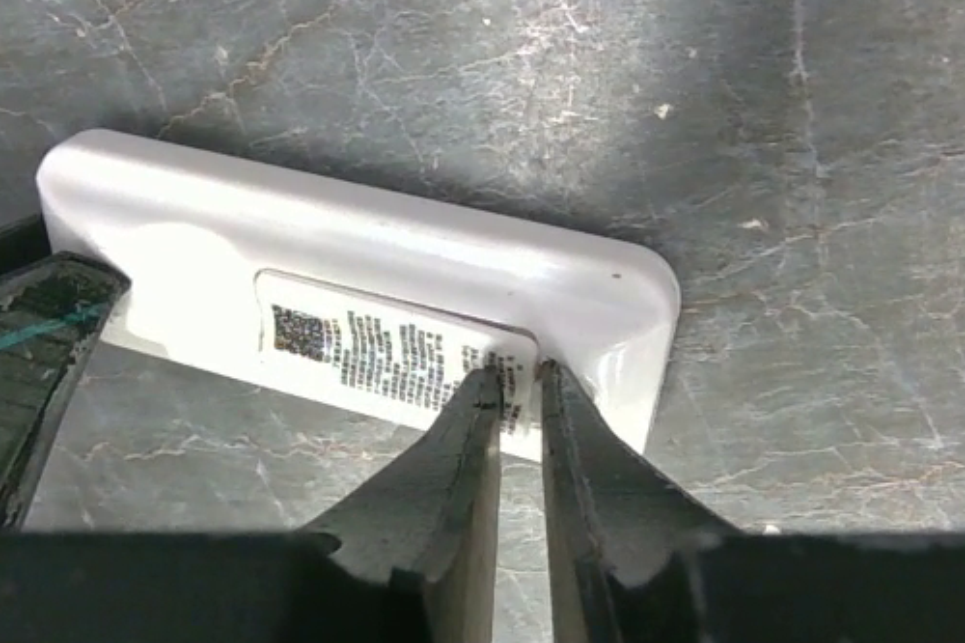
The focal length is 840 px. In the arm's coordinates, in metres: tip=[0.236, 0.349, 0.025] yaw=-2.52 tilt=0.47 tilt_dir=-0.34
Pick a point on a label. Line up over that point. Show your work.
Label: pixel (377, 350)
Going straight down, the gripper lands at: (523, 375)
Error right in the picture ≈ -0.028 m
Error up in the picture ≈ 0.000 m
Picture right, in the arm's axes = (cos(yaw), sin(yaw)) = (cos(-2.52), sin(-2.52)) = (-0.813, -0.582)
Picture up, in the arm's axes = (-sin(yaw), cos(yaw)) = (0.582, -0.813)
Move = error right × picture right + error up × picture up = -0.028 × (-0.813, -0.582) + 0.000 × (0.582, -0.813) = (0.023, 0.016) m
Target = tip + move = (0.236, 0.349) + (0.023, 0.016) = (0.259, 0.365) m
Length of the move = √(0.023² + 0.016²) = 0.028 m
Lined up before the move (within 0.02 m)? 0.028 ≥ 0.02, so no
